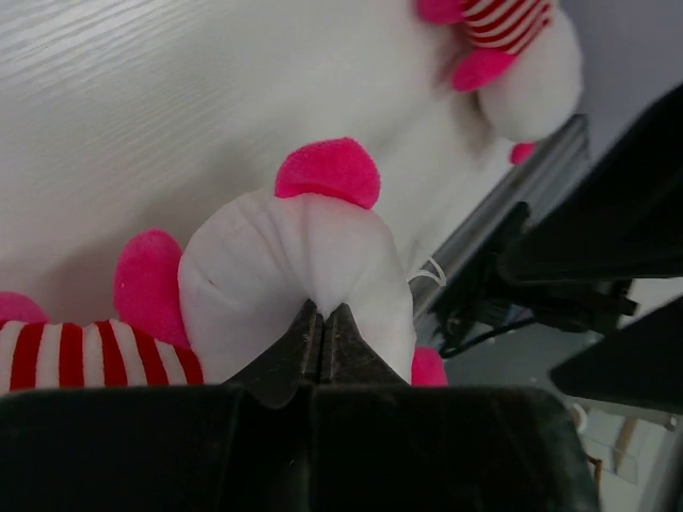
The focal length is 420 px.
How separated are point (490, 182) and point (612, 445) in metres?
1.552

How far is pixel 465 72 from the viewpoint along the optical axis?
1.143 ft

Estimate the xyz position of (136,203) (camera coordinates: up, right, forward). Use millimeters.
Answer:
(31, -110, 219)

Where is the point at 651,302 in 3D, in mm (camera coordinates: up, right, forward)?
(-35, 269, 362)

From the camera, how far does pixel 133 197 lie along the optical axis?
21.7cm

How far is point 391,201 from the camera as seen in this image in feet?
1.169

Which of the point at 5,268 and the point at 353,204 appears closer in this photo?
the point at 353,204

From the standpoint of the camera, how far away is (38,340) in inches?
5.90

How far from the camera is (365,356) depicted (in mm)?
91

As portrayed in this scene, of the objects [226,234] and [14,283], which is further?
[14,283]

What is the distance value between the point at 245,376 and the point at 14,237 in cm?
17.0

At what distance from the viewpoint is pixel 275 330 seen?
0.145m

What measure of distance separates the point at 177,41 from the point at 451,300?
34.3 centimetres

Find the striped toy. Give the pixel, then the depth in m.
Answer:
[288, 256], 0.139 m

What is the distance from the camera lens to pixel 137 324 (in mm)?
162

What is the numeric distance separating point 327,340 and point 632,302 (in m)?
0.364

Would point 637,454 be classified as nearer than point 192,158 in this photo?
No

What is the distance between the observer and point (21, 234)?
0.188 metres
